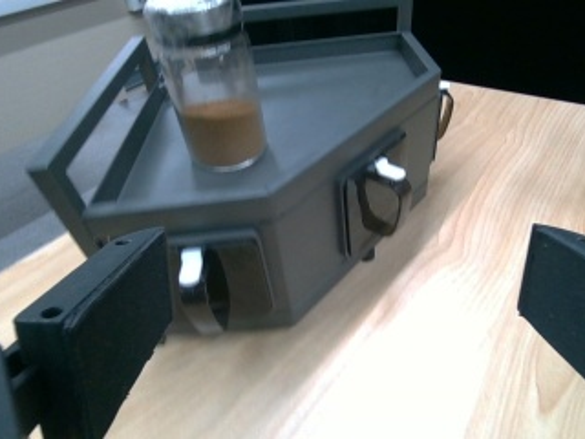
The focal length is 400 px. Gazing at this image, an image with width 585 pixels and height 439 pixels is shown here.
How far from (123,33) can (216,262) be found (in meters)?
1.763

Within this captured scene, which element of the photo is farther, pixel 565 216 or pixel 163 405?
pixel 565 216

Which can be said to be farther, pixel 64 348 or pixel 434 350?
pixel 434 350

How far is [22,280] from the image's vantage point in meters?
0.443

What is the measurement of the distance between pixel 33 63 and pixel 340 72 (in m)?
1.523

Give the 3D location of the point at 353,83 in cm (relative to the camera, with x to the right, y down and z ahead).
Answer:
(6.2, -13.8, 40.1)

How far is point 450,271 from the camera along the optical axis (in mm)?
372

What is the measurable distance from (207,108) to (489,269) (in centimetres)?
28.8

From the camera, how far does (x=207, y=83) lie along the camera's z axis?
274 millimetres

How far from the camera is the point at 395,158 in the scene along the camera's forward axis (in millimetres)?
339

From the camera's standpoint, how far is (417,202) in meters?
0.438

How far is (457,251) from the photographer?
0.389 metres

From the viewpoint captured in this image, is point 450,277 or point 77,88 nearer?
point 450,277

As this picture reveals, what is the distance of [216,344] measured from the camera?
34.5 centimetres

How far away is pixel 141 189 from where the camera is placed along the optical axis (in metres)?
0.308

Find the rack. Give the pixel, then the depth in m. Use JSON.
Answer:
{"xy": [282, 183], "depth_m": 0.254}

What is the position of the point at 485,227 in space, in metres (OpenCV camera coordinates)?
(0.201, 0.009, 0.408)

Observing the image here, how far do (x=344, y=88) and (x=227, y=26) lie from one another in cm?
16.2
